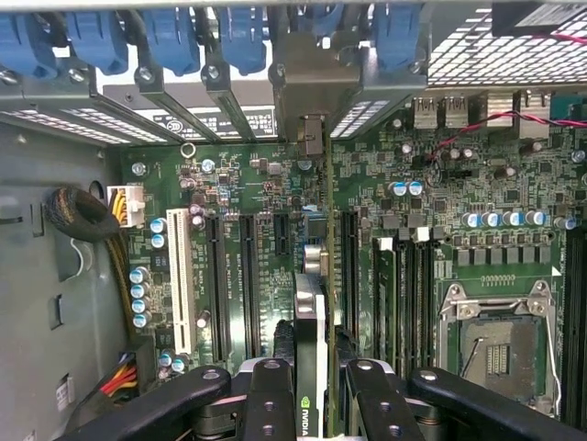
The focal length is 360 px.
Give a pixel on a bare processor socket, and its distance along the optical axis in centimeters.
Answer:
(496,344), 23.0 centimeters

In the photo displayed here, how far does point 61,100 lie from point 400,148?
0.17m

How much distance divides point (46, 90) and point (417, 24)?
10.8 cm

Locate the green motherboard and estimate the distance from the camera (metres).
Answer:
[431,184], 0.222 metres

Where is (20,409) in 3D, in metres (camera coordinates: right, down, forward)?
(-0.107, 0.072, 0.140)

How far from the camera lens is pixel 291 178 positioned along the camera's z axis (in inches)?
8.64

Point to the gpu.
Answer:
[309, 322]

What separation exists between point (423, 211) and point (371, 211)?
0.03m

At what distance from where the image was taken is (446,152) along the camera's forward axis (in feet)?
0.71

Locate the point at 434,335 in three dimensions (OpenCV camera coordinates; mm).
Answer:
(90, 71, 229)

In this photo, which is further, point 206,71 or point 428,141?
point 428,141

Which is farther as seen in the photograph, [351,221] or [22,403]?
[351,221]

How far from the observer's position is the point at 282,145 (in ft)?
0.71

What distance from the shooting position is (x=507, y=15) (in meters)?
0.08

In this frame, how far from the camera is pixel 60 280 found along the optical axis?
16.7 centimetres

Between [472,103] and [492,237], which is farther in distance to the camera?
[492,237]

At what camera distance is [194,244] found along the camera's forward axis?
0.22 m

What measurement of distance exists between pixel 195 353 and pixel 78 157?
0.433 ft

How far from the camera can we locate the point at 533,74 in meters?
0.17

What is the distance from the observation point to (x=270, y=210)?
22.1 cm
